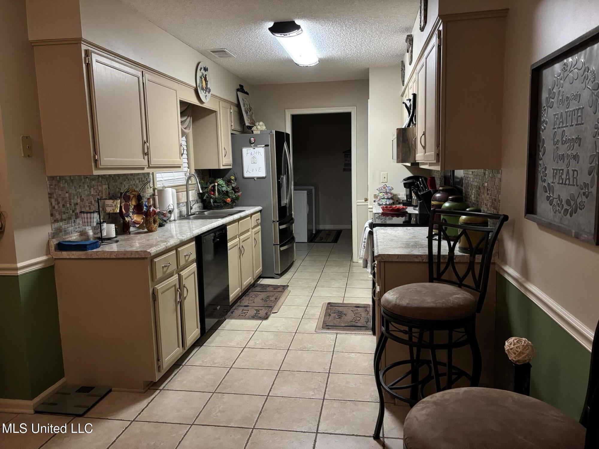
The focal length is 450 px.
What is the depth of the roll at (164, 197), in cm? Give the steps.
Opposite edges: (164, 188), (164, 210)
True span ≈ 20.4 cm
Span in the image = 210 - 188 = 22 px
Distance from the camera = focal length * true span / span in the image = 450 * 20.4 / 22 = 417.3 cm
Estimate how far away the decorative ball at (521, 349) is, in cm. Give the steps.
Opposite edges: (504, 350), (534, 350)
True span ≈ 11.2 cm
Span in the image = 534 - 504 = 30 px
Distance from the camera = focal length * true span / span in the image = 450 * 11.2 / 30 = 168.0 cm
